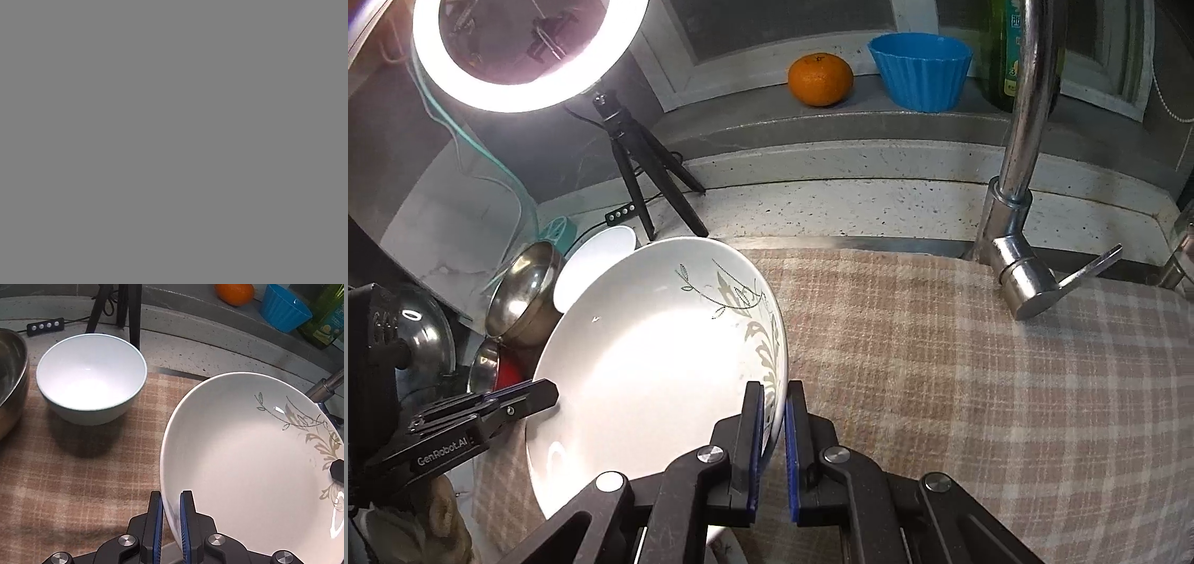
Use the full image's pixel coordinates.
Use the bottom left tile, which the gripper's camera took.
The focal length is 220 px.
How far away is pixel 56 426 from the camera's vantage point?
0.215 m

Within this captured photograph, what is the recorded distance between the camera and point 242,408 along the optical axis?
0.582 feet

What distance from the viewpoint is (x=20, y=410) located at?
17.6cm

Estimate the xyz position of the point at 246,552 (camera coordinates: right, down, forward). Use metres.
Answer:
(0.027, 0.046, 0.066)

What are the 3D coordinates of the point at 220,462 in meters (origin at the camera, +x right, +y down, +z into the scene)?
(0.036, 0.028, 0.159)

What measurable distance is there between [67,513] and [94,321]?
0.247 m

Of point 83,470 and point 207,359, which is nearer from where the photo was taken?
point 83,470

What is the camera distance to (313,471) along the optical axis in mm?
171

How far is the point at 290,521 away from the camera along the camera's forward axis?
0.149 m

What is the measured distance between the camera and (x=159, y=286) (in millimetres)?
329

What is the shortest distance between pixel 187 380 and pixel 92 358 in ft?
0.455

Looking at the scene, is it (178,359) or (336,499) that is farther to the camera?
(178,359)

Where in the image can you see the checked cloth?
[62,488]

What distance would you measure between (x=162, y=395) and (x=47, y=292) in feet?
0.965

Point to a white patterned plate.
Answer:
[247,475]

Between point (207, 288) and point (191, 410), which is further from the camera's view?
point (207, 288)

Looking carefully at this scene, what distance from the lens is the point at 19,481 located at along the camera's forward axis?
17.4 centimetres

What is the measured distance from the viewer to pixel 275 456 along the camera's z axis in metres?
0.174

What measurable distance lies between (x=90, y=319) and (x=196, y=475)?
0.840 ft
